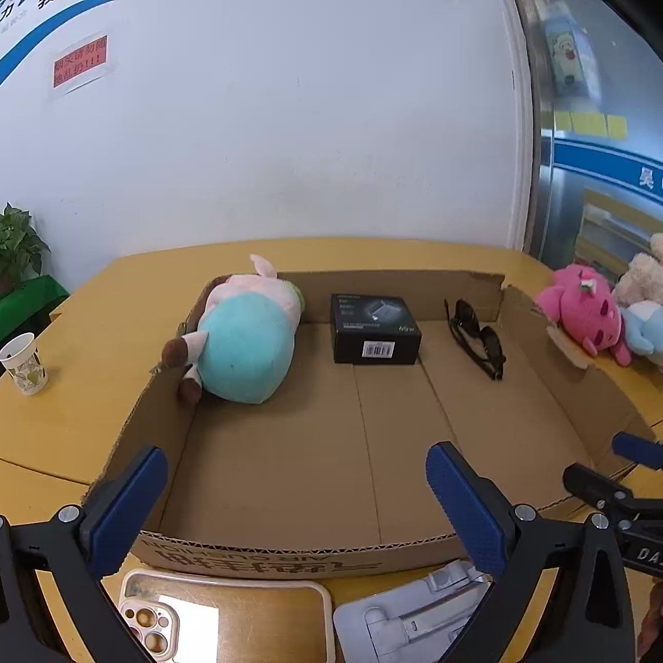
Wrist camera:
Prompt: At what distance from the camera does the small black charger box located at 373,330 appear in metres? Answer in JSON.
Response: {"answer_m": 0.340}

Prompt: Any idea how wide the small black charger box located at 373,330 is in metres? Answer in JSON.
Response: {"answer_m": 0.103}

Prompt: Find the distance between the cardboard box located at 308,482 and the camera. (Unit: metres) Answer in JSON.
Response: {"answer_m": 0.239}

